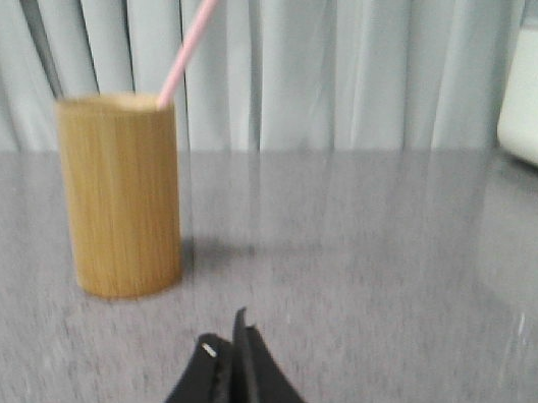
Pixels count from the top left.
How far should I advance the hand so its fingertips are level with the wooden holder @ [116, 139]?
Approx. 218 mm
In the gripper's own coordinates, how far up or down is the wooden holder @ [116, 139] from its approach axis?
Up by 14 mm
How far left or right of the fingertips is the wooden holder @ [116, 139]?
Left by 70 mm
